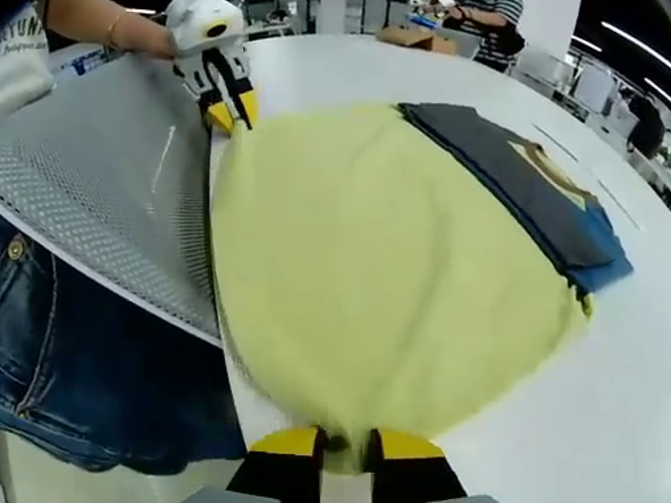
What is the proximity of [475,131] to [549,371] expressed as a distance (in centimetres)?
31.2

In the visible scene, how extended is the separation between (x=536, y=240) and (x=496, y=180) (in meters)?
0.077

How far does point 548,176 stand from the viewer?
0.273m

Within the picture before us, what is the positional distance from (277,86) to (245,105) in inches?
7.98

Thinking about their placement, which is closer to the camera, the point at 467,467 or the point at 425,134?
the point at 467,467

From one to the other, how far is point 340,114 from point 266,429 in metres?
0.343

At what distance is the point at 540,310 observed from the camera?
0.489 feet

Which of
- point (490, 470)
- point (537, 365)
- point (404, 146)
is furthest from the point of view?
point (404, 146)

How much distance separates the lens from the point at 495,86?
2.034 feet

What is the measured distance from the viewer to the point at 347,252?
0.176m

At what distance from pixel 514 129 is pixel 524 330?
403 millimetres

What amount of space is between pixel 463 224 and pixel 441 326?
3.74 inches

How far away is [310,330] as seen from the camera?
0.144 meters

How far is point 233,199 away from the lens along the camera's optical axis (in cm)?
21.5

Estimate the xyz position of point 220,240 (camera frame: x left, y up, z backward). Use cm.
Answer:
(8.2, 1.0, -19.0)

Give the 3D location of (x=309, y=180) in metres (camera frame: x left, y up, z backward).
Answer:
(0.021, 0.058, -0.224)

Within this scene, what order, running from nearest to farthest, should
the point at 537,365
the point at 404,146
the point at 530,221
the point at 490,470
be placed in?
the point at 490,470, the point at 537,365, the point at 530,221, the point at 404,146

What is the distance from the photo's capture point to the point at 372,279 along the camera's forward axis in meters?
0.162

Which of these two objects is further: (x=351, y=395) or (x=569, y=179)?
(x=569, y=179)

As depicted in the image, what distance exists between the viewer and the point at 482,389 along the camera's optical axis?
0.384 feet

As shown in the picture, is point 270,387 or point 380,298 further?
point 380,298

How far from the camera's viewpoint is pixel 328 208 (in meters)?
0.202

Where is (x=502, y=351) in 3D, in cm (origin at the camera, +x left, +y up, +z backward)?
(-9.4, -5.3, -13.0)
